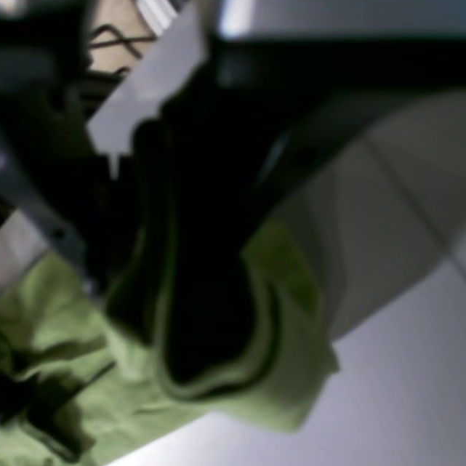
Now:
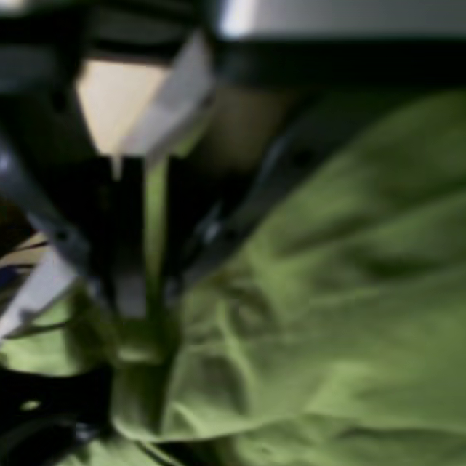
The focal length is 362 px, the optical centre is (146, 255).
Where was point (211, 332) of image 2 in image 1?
[63, 353]
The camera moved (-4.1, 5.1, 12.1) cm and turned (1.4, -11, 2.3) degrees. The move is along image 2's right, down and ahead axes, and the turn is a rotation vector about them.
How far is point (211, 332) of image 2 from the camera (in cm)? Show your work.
Match in image 1: (63, 353)
Lens distortion: small
Corrected for the turn = (63, 353) rotated by (-1.4, 11, -2.3) degrees = (138, 362)
Parallax in x = 138 − 211 = -73 px
Pixels from centre = 138 − 146 = -8 px
Depth = (focal length × move right − pixels from centre × move ahead) / parallax = (362 × (-4.1) − (-8) × 12.1) / (-73) = (-1484.2 − (-96.8)) / (-73) = -1387.4 / (-73) = 19.0 cm
